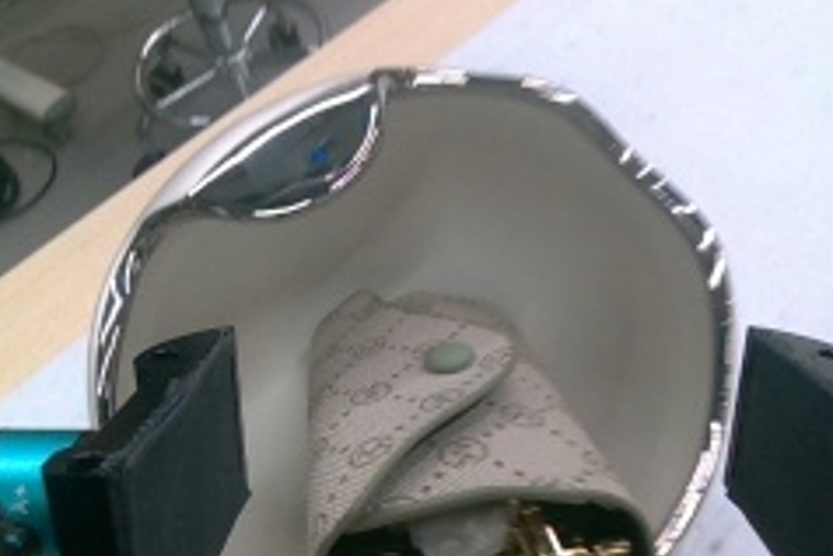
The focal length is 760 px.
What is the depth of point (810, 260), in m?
0.257
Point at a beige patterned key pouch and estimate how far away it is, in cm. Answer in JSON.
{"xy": [477, 536], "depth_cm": 13.1}
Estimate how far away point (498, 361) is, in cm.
15.2
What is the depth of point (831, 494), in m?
0.085
